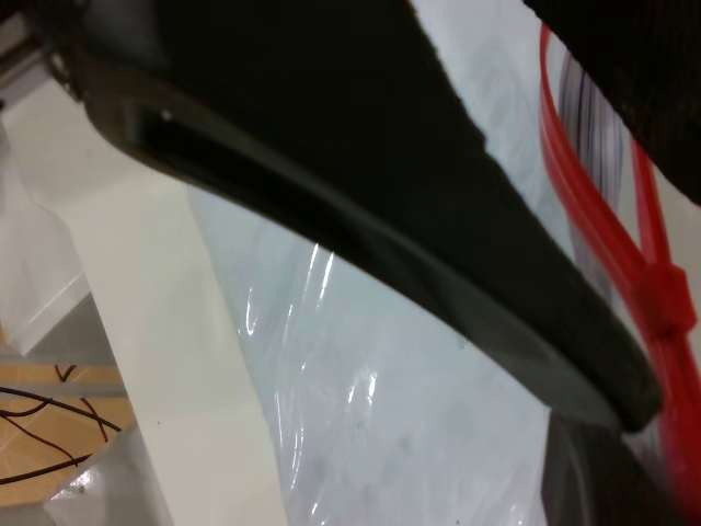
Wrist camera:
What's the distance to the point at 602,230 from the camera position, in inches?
9.3 inches
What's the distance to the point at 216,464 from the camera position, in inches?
12.6 inches
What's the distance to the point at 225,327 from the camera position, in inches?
12.9 inches
